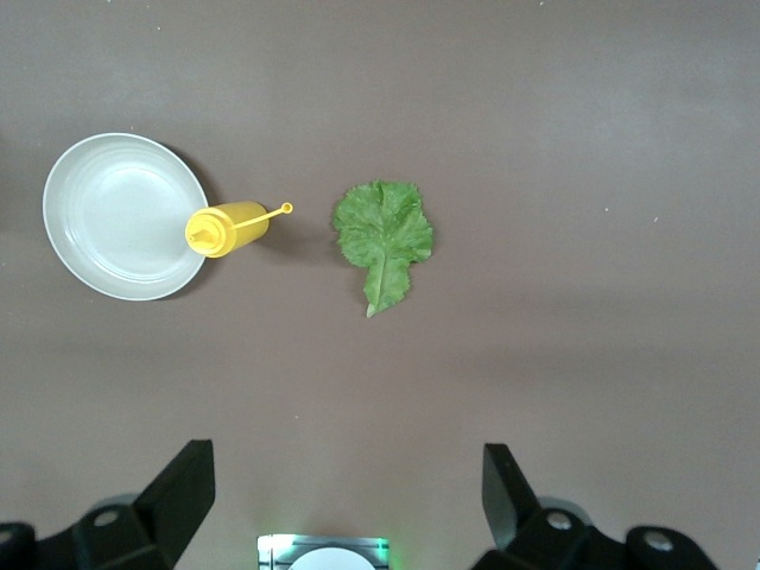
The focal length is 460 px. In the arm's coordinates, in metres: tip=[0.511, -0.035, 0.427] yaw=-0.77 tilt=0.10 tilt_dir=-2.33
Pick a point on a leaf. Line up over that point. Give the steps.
Leaf: at (384, 228)
Spot straight below the gripper: (370, 264)
Offset right in the image ≈ 0.017 m
Offset up in the image ≈ 0.044 m
Image right, in the arm's axes = (cos(yaw), sin(yaw)) = (cos(-0.77), sin(-0.77)) = (0.718, -0.696)
Image up, in the arm's axes = (-sin(yaw), cos(yaw)) = (0.696, 0.718)
Move = offset right × image right + offset up × image up = 0.017 × (0.718, -0.696) + 0.044 × (0.696, 0.718) = (0.043, 0.020) m
Goal = tip + move = (0.511, -0.035) + (0.043, 0.020) = (0.554, -0.015) m
Length of the move = √(0.043² + 0.020²) = 0.047 m
Lined up before moving (within 0.02 m)? 0.047 ≥ 0.02, so no
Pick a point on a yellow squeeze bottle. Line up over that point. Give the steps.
Yellow squeeze bottle: at (222, 228)
Spot straight below the gripper: (370, 264)
Offset right in the image ≈ -0.133 m
Offset up in the image ≈ 0.058 m
Image right, in the arm's axes = (cos(yaw), sin(yaw)) = (cos(-0.77), sin(-0.77)) = (0.718, -0.696)
Image up, in the arm's axes = (-sin(yaw), cos(yaw)) = (0.696, 0.718)
Move = offset right × image right + offset up × image up = -0.133 × (0.718, -0.696) + 0.058 × (0.696, 0.718) = (-0.055, 0.134) m
Goal = tip + move = (0.511, -0.035) + (-0.055, 0.134) = (0.456, 0.099) m
Length of the move = √((-0.055)² + 0.134²) = 0.145 m
Lined up before moving (within 0.02 m)? 0.145 ≥ 0.02, so no
